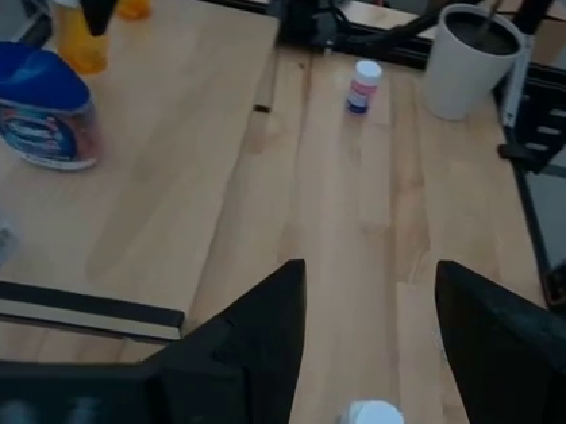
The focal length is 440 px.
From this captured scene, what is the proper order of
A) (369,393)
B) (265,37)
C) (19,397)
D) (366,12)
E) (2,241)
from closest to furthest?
(19,397)
(2,241)
(369,393)
(265,37)
(366,12)

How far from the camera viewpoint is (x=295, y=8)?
719 millimetres

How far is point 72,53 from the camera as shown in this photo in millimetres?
394

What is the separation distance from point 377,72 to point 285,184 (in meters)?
0.216

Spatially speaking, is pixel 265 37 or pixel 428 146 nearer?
pixel 265 37

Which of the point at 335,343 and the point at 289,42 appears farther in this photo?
the point at 289,42

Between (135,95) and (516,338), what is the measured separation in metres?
0.424

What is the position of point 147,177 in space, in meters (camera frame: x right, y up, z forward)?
(-0.109, 0.028, 0.375)

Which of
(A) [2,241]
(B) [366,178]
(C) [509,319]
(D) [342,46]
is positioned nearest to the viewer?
(C) [509,319]

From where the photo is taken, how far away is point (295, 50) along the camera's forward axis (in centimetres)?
75.3

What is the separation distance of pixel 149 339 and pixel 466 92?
57.3cm

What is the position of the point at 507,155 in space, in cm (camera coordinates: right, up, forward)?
(35.5, 8.9, 65.2)

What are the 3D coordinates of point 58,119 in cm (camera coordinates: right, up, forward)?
(-15.4, 6.4, 32.3)

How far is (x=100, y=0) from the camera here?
0.352 meters

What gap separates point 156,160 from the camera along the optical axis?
1.268ft

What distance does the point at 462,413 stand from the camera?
42.9 cm

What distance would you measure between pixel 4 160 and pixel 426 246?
444mm

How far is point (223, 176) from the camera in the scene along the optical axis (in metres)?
0.384

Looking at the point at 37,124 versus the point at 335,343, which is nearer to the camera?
the point at 37,124

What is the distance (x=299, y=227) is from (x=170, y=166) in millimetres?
202

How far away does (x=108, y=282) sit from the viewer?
12.56 inches

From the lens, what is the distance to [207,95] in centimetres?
44.0

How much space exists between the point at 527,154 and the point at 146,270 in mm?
602
